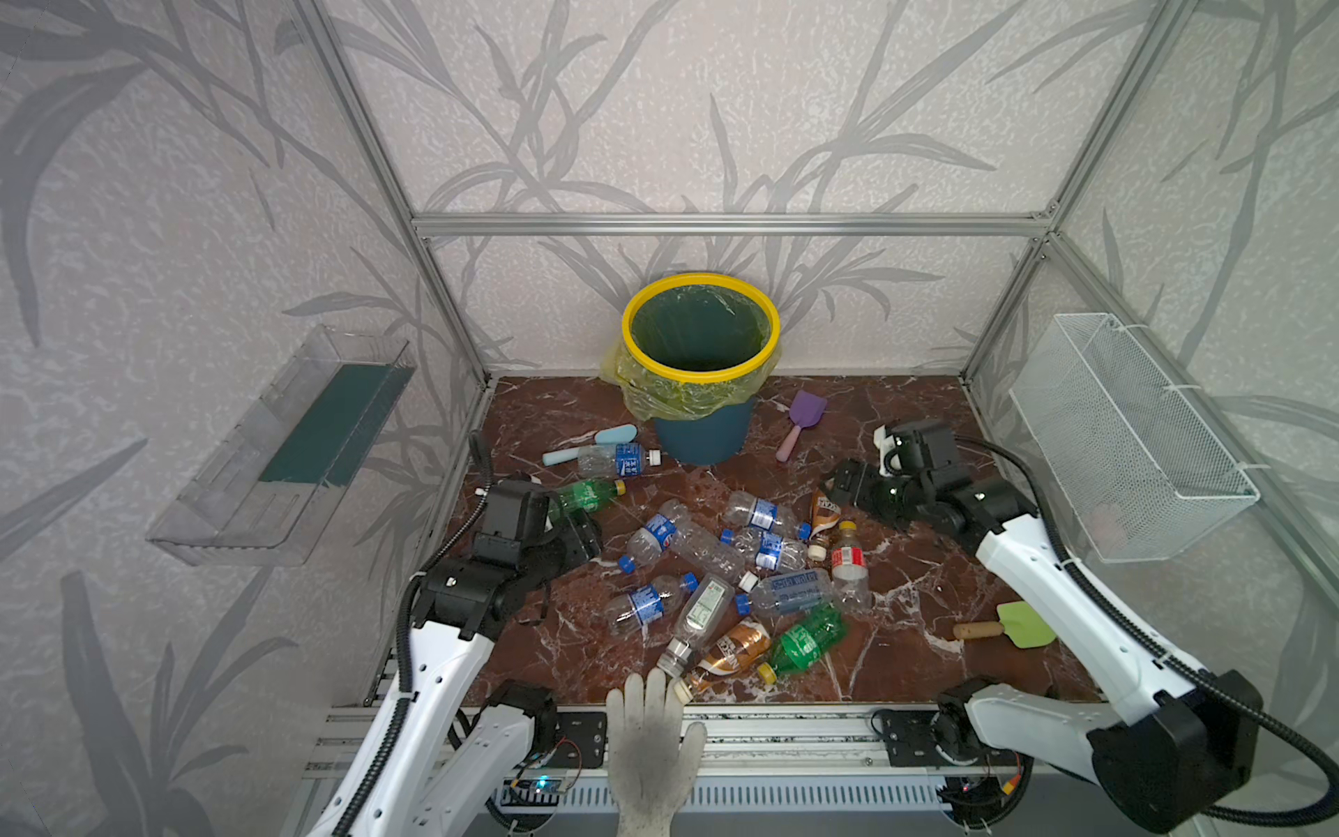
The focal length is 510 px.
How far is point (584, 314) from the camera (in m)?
1.154
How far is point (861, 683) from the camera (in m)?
0.808
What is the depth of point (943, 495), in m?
0.568
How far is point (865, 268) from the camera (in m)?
1.076
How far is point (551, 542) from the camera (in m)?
0.635
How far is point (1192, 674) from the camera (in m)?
0.405
